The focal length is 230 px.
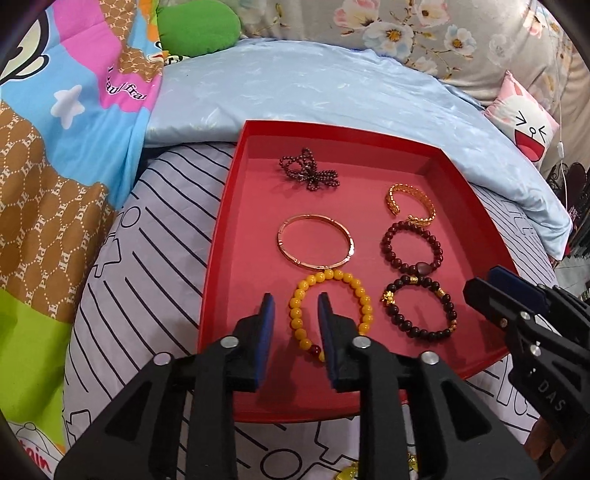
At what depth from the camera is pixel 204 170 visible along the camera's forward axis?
0.740 ft

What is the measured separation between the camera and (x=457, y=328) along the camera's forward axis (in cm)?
14.4

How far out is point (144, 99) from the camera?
232mm

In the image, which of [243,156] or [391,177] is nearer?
[243,156]

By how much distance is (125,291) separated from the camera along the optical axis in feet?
0.449

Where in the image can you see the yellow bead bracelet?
(296, 312)

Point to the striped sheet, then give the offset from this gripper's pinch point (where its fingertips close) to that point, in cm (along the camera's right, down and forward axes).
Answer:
[148,259], offset (-11.9, -1.9, 2.6)

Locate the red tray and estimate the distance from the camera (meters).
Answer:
(221,236), 0.134 meters

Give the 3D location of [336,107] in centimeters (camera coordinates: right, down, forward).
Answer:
(5.8, -18.5, 27.7)

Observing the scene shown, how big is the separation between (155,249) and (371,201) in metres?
0.207

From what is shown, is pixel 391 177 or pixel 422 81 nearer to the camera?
pixel 391 177

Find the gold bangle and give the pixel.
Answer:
(316, 243)

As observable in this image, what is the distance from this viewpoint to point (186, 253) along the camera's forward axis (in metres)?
0.164

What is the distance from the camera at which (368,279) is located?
168 mm

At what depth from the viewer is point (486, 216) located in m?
0.164

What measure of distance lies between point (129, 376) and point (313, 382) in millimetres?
126

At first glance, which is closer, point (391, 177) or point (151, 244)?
point (151, 244)

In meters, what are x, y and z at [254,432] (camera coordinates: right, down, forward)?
(-0.024, 0.116, 0.099)

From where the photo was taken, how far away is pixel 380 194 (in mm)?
228

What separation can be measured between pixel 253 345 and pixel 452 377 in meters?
0.073

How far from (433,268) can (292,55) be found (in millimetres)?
696

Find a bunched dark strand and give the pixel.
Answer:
(310, 174)
